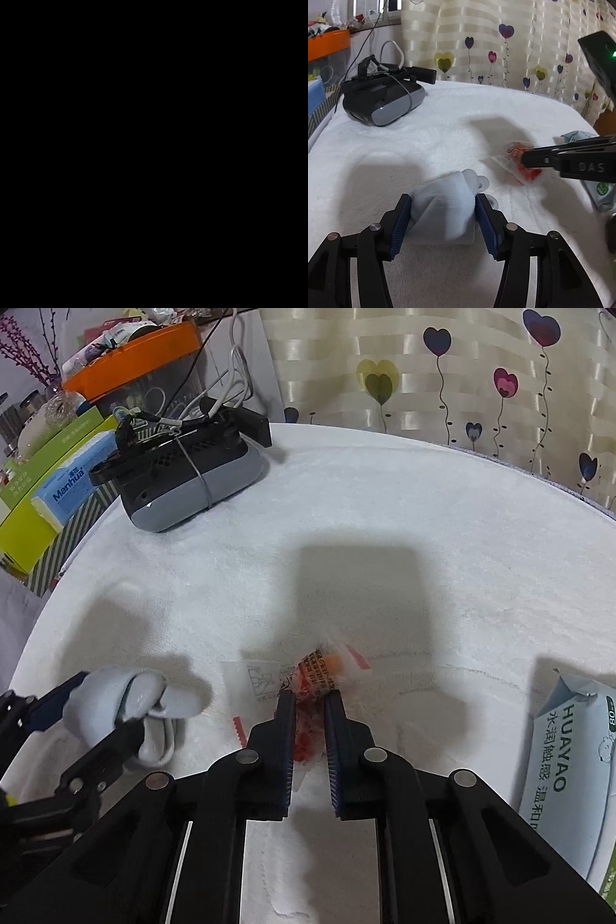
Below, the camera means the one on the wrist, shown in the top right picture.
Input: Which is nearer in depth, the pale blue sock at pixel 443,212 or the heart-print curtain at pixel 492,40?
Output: The pale blue sock.
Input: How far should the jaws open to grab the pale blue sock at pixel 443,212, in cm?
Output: 4.6cm.
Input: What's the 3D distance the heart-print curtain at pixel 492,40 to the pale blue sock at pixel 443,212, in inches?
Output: 23.8in.
